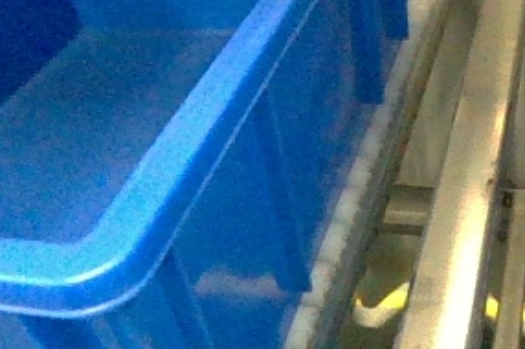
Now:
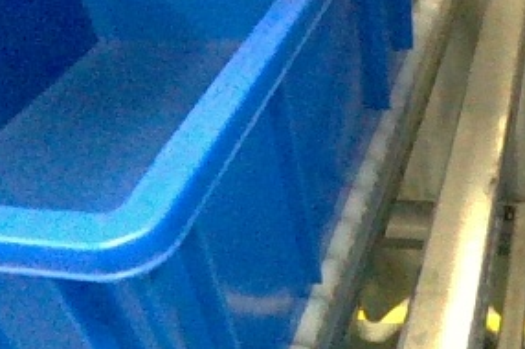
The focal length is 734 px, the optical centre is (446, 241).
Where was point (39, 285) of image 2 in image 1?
[6, 318]
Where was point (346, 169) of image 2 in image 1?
[337, 167]
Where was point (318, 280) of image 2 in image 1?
[308, 287]
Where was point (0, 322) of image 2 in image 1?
out of view
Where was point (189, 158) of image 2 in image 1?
[164, 179]
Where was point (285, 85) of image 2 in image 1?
[270, 90]
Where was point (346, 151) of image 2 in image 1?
[337, 150]
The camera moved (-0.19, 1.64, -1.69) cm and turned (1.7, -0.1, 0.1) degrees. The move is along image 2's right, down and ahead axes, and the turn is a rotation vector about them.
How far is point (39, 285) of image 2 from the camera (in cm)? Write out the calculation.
In image 1: (6, 318)
Lens distortion: too large to triangulate
Depth by eye ≈ 26.2 cm
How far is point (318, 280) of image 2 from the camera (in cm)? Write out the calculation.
In image 1: (308, 287)
Lens distortion: small
With the camera's turn undone = (308, 287) rotated by (-1.7, 0.1, -0.1) degrees = (309, 309)
Disparity in y = 309 - 280 = 29 px
Pixels from centre = 309 - 241 = 68 px
Depth = (focal length · move down - pixels from centre · move ahead) / disparity = (734 · 1.64 - 68 · (-1.69)) / 29 = (1203.76 - (-114.92)) / 29 = 1318.68 / 29 = 45.5 cm
